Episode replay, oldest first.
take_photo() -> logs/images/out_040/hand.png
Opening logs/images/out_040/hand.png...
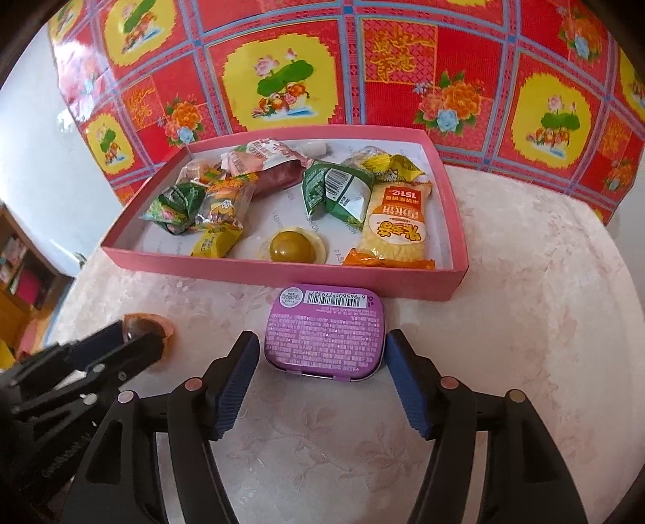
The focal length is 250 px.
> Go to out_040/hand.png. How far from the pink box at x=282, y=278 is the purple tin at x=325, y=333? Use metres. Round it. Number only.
0.04
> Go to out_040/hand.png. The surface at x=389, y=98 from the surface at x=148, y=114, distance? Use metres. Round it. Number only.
0.28
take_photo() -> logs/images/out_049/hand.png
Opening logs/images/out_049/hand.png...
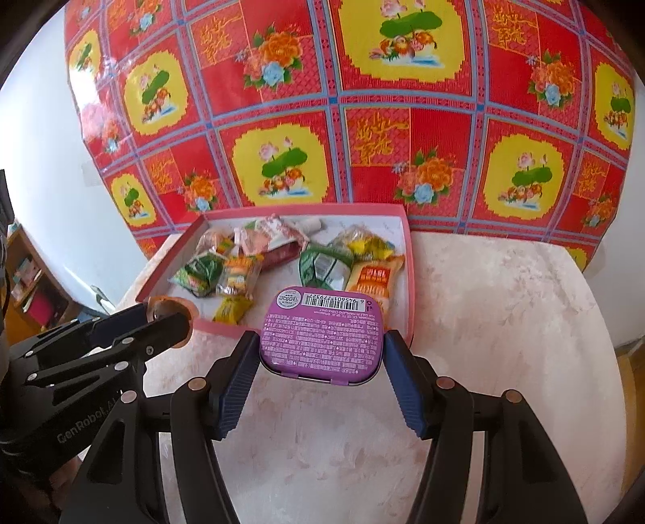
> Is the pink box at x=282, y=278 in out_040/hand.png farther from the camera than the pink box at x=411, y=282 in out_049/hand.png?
nope
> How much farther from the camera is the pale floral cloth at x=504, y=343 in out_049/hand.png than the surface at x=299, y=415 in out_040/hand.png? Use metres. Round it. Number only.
0.06
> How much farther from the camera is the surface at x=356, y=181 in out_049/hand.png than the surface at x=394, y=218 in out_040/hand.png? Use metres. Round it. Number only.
0.12
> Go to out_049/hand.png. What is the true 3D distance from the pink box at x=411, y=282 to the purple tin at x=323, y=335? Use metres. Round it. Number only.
0.11
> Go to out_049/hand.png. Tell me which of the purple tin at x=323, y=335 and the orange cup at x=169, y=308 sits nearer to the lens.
purple tin
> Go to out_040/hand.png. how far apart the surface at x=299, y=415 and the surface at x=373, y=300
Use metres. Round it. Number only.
0.07
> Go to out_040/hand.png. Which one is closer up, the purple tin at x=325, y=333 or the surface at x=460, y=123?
purple tin at x=325, y=333
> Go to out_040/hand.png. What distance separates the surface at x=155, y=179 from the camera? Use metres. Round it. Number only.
0.21
